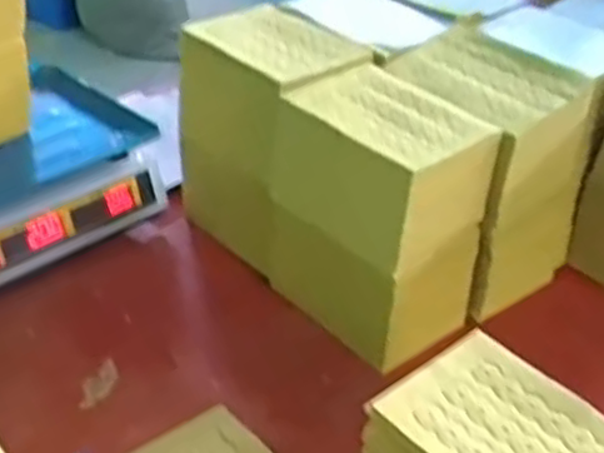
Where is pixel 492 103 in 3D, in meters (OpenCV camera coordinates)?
(0.165, -0.107, 0.697)

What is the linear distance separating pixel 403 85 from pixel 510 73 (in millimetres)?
99

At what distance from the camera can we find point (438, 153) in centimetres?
63.0

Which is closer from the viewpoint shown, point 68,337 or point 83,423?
point 83,423

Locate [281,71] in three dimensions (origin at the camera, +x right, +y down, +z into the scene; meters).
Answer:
(-0.018, -0.137, 0.711)

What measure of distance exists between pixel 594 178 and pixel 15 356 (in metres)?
0.61

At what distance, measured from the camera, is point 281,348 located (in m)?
0.75

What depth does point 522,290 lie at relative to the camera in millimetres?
844

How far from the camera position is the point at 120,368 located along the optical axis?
0.72 metres

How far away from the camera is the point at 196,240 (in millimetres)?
876

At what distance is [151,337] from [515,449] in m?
0.38

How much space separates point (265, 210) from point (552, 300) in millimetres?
311

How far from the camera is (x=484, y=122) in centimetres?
68.5

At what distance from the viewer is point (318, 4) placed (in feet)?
3.15

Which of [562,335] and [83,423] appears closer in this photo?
[83,423]

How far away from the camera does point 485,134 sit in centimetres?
66.9

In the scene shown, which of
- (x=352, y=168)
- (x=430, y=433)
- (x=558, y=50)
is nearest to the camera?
(x=430, y=433)

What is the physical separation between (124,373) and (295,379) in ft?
0.50

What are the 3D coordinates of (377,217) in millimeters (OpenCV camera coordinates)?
(61, -8, 651)

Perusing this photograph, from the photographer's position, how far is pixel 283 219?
74.4 cm

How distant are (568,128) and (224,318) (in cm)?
36.5

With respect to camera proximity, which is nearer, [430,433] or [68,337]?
[430,433]

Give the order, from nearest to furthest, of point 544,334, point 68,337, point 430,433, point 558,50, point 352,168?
point 430,433
point 352,168
point 68,337
point 544,334
point 558,50
